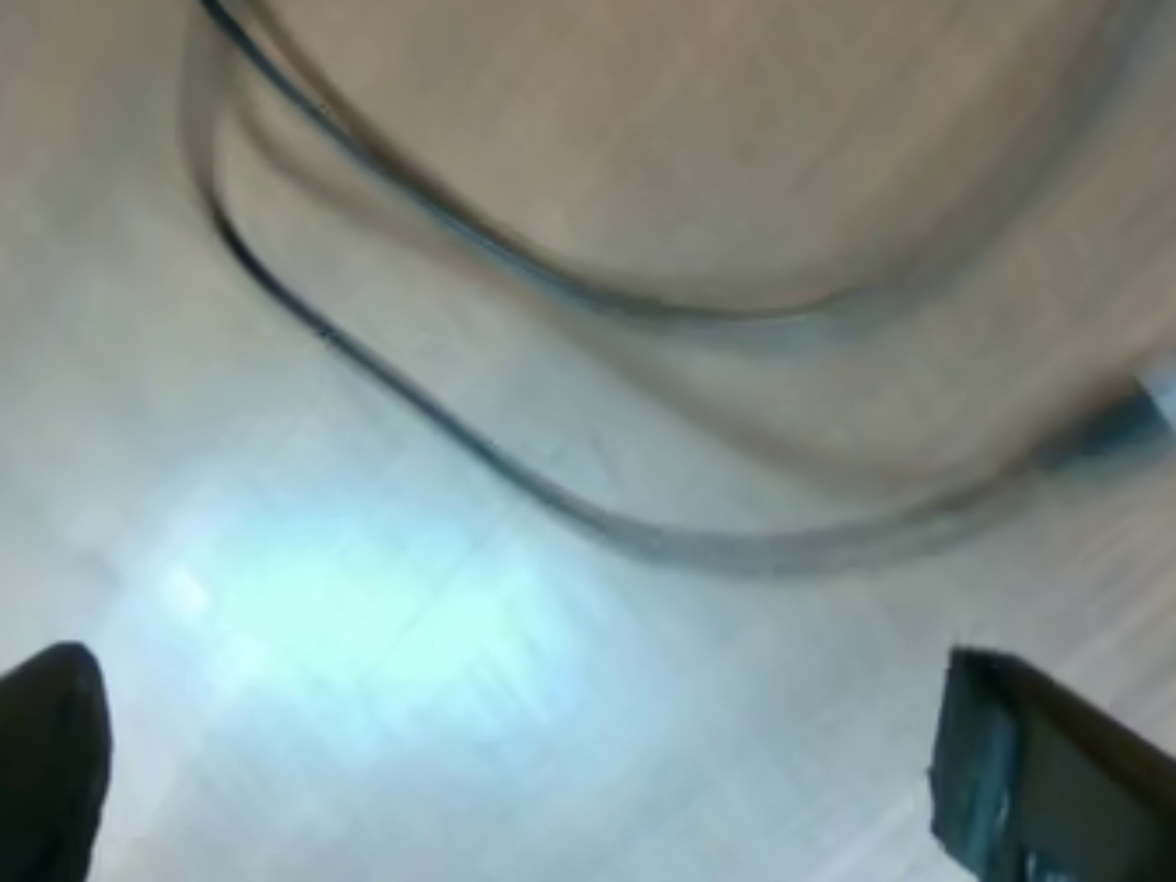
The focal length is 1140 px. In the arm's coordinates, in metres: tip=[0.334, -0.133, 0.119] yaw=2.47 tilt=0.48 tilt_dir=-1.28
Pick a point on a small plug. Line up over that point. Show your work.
Small plug: pixel (1153, 418)
Going straight down, the gripper lands at: (813, 372)
Offset right in the picture ≈ 0.057 m
Offset up in the picture ≈ -0.002 m
Picture right, in the arm's axes = (cos(yaw), sin(yaw)) = (cos(2.47), sin(2.47)) = (-0.783, 0.622)
Picture up, in the arm's axes = (-sin(yaw), cos(yaw)) = (-0.622, -0.783)
Move = offset right · picture right + offset up · picture up = 0.057 · (-0.783, 0.622) + (-0.002) · (-0.622, -0.783) = (-0.043, 0.037) m
New position = tip + move = (0.334, -0.133) + (-0.043, 0.037) = (0.291, -0.096) m
Length of the move = √((-0.043)² + 0.037²) = 0.057 m
Lined up already (within 0.02 m)? 0.057 ≥ 0.02, so no
